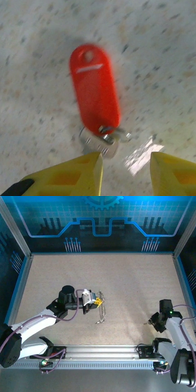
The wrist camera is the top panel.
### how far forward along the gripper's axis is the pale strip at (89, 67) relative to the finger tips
1.8 cm

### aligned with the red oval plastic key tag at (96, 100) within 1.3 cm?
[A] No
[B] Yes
A

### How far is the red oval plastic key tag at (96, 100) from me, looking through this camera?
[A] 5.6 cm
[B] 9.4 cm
B

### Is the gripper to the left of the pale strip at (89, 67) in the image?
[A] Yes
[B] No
B

